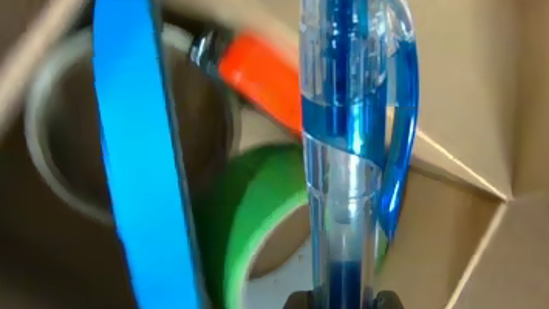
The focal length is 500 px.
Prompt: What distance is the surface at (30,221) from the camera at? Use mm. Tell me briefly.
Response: 250 mm from the camera.

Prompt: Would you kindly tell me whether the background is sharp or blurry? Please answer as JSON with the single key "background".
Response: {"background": "blurry"}

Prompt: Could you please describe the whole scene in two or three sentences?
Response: A clear and blue pen is upright in the foreground, with dark gripper tips at the bottom edge of the photo. Behind it are a green ring that looks like a roll of tape, a long flat bright blue object, a red-orange object with a dark end, and a pale-rimmed round item. They appear to be in a brown box that looks like cardboard.

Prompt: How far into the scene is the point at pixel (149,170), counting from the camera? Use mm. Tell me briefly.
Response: Roughly 183 mm from the viewpoint.

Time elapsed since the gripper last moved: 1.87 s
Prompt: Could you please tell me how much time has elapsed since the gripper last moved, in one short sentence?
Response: It has been 1.87 s since the gripper last moved.

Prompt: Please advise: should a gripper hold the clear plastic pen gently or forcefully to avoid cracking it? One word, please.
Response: Gently

